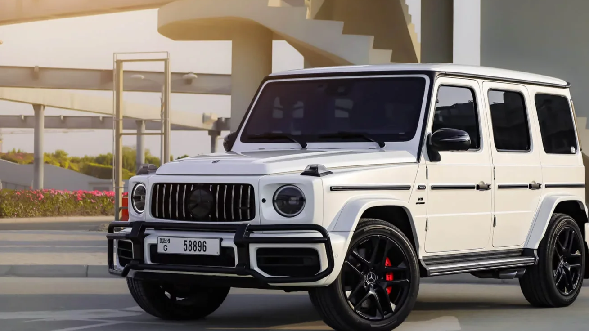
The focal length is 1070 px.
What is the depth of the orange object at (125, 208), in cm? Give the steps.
Edge pixels: (126, 192), (124, 221)
Physical size ≈ 32.6 cm
Size in pixels = sqrt((126 - 124)^2 + (221 - 192)^2) = 29 px
Distance from the camera = focal length * physical size / size in pixels = 1070 * 32.6 / 29 = 1202.8 cm
